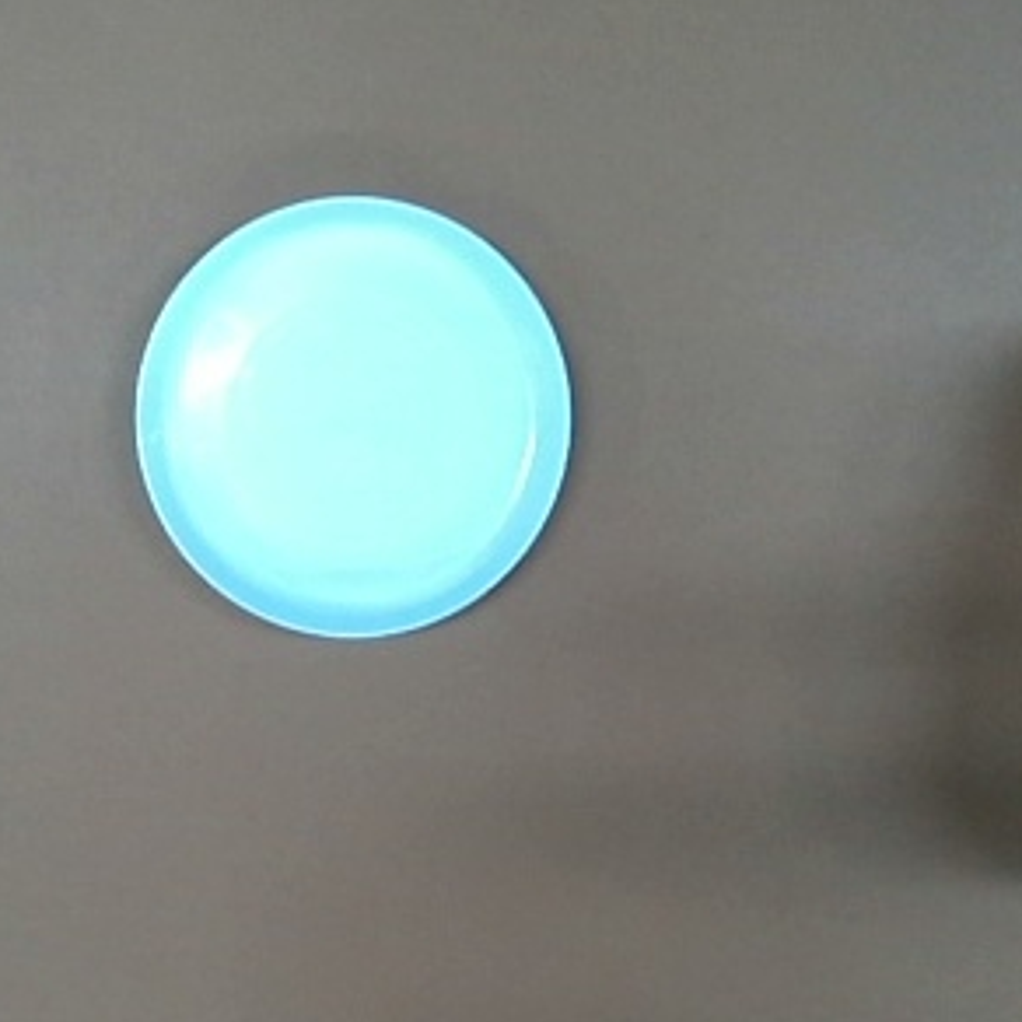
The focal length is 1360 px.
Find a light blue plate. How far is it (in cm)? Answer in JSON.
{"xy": [355, 376], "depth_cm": 59.1}
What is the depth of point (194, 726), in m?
0.623
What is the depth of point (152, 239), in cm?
58.7
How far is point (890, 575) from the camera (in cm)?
61.3
